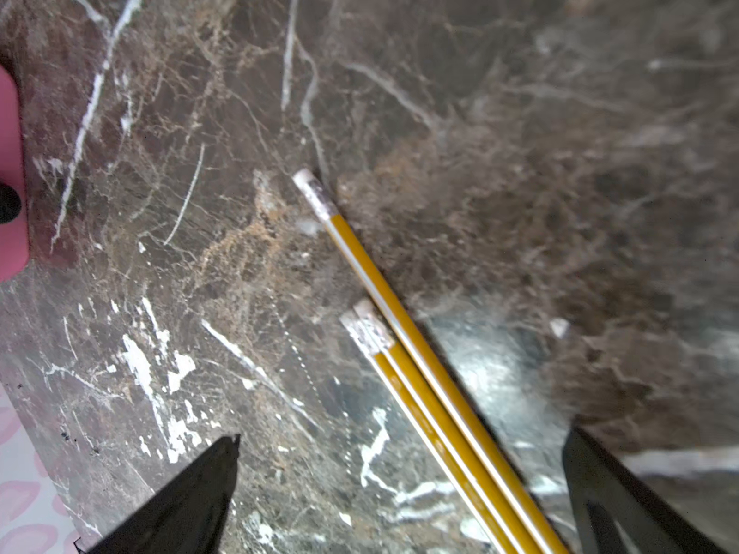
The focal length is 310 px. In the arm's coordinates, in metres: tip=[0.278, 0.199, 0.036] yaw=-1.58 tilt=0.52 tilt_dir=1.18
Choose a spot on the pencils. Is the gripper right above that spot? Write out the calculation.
Pencils: at (429, 388)
Spot straight below the gripper: (428, 409)
Gap right in the picture: about 0.000 m
Gap up in the picture: about 0.007 m
Picture right, in the arm's axes = (cos(yaw), sin(yaw)) = (cos(-1.58), sin(-1.58)) = (-0.009, -1.000)
Picture up, in the arm's axes = (-sin(yaw), cos(yaw)) = (1.000, -0.009)
Move = gap right * picture right + gap up * picture up = 0.000 * (-0.009, -1.000) + 0.007 * (1.000, -0.009) = (0.007, 0.000) m
New position = tip + move = (0.278, 0.199) + (0.007, 0.000) = (0.285, 0.199) m
Distance to move = sqrt(0.007^2 + 0.000^2) = 0.007 m
Lined up (within 0.02 m)? 0.007 < 0.02, so yes
